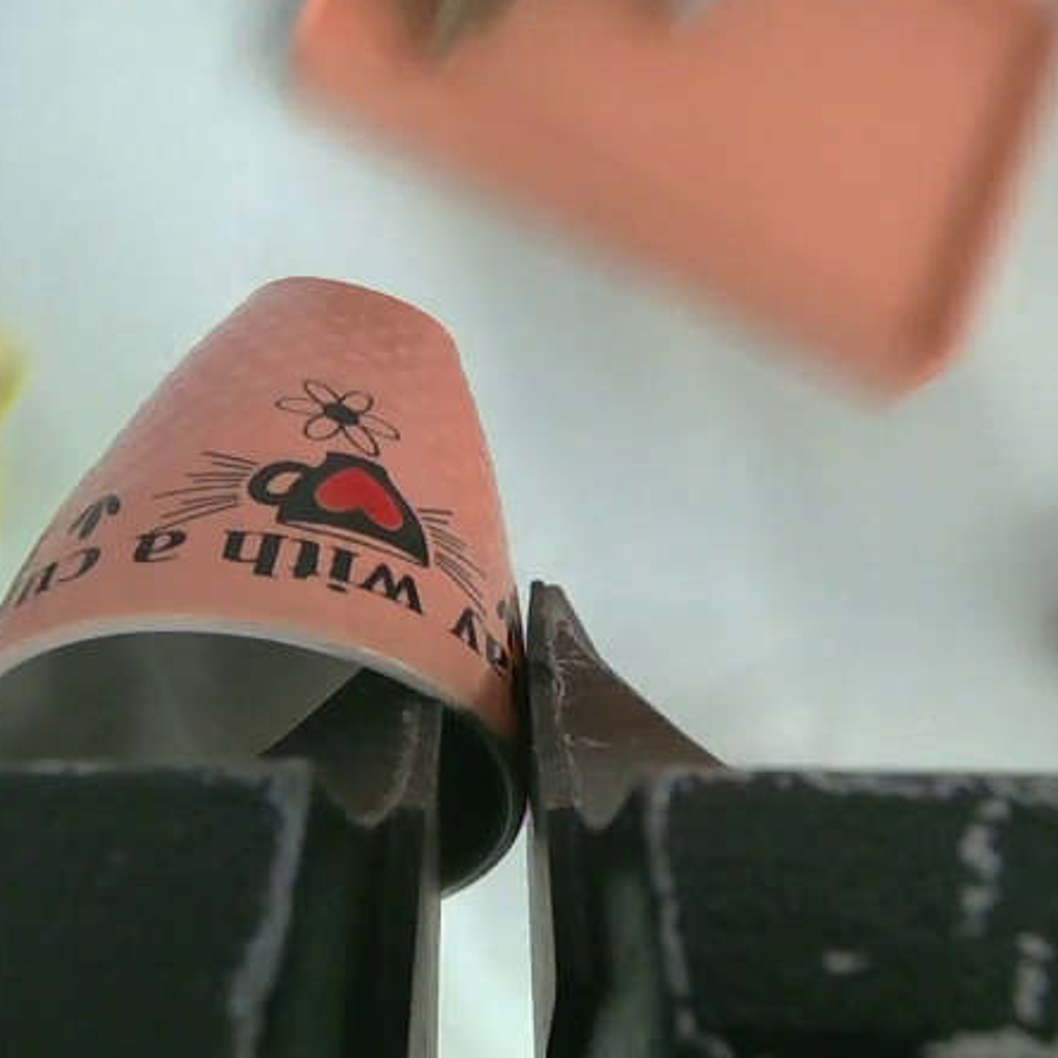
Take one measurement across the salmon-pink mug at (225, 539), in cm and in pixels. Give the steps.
Real span ~ 5.6 cm
Edge pixels: (67, 500), (518, 614)
Span in the image = sqrt((518 - 67)**2 + (614 - 500)**2) = 465 px
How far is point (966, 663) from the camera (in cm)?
48.4
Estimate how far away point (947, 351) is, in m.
0.451
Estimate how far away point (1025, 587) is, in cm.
49.3
